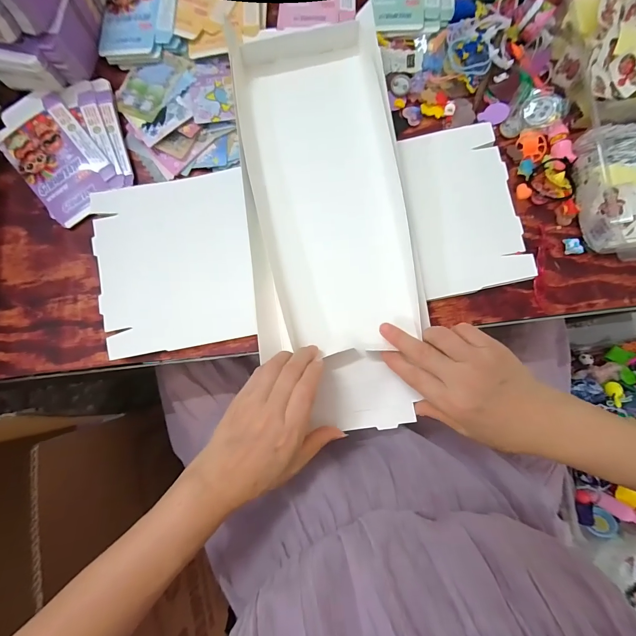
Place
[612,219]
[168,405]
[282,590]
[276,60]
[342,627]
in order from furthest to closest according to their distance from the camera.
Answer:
[168,405]
[276,60]
[612,219]
[282,590]
[342,627]

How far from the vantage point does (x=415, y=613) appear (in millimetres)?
183

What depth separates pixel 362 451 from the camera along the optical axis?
0.361 m

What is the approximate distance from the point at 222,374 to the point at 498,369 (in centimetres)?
32.4

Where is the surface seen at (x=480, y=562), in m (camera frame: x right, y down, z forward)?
(0.099, 0.148, 0.200)

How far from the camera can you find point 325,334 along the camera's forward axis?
349 mm

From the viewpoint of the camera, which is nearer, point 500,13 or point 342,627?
point 342,627

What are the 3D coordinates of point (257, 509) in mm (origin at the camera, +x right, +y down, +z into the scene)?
(-69, 219, 385)

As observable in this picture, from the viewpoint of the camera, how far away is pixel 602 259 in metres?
0.375

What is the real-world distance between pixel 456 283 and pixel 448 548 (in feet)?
0.810

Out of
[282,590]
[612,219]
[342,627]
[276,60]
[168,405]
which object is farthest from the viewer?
[168,405]

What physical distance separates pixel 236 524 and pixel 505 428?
30.5 cm

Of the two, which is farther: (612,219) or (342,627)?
(612,219)

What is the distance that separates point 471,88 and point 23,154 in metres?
0.506

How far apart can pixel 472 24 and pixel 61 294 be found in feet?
1.822

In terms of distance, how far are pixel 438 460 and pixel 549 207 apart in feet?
1.014

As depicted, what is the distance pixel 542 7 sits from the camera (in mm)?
366

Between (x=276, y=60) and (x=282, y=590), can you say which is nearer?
(x=282, y=590)

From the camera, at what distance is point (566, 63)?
1.250ft

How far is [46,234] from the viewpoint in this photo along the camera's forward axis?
1.227 ft

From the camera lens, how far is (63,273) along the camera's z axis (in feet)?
1.210

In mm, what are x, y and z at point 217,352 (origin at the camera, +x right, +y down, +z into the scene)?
(-107, 37, 361)

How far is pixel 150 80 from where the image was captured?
391mm
